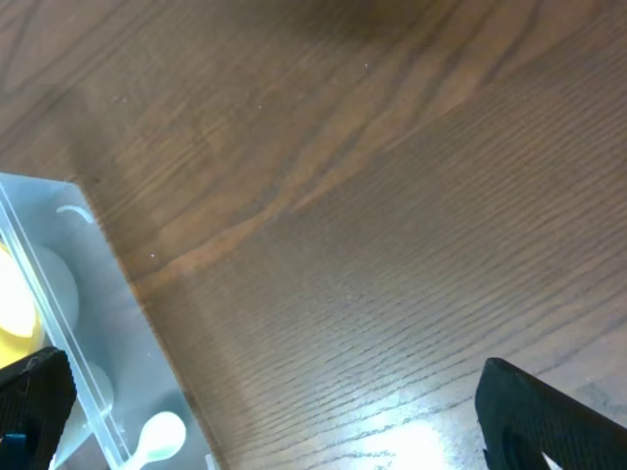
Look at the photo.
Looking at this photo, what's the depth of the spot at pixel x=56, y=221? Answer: I'd estimate 33 cm.
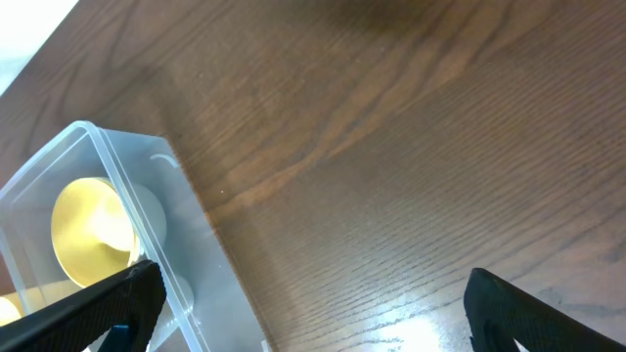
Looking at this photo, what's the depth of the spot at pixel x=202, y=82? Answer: I'd estimate 34 cm.
